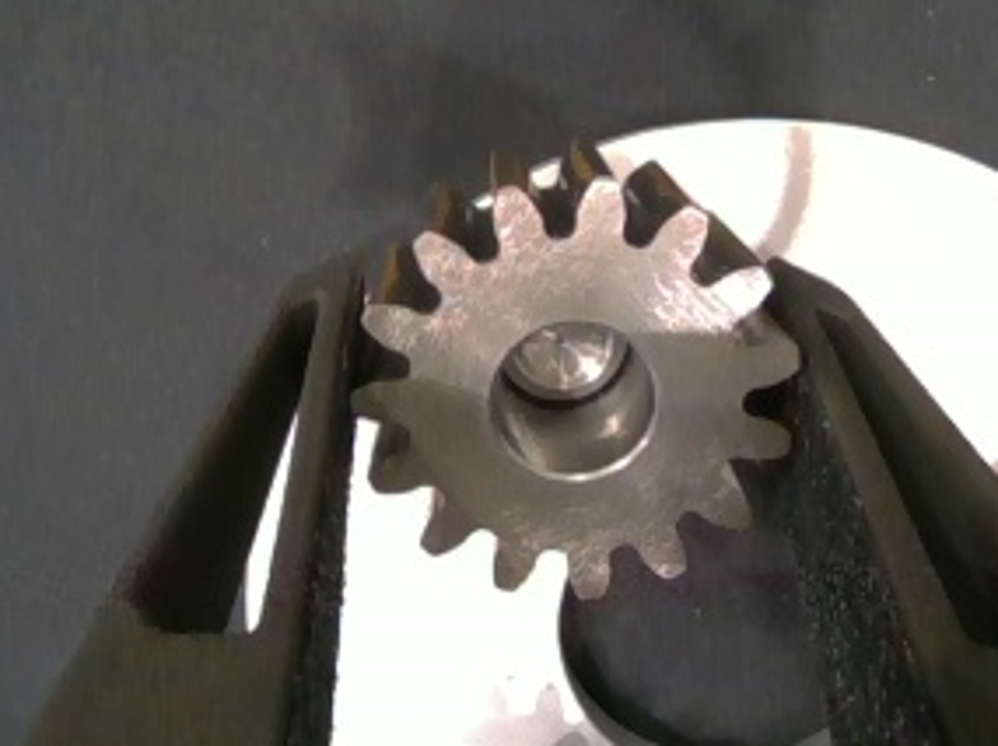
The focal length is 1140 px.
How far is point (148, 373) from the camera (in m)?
0.16
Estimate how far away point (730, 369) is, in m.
0.11
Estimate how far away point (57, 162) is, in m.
0.15
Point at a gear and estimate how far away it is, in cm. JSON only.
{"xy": [569, 316], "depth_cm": 10.6}
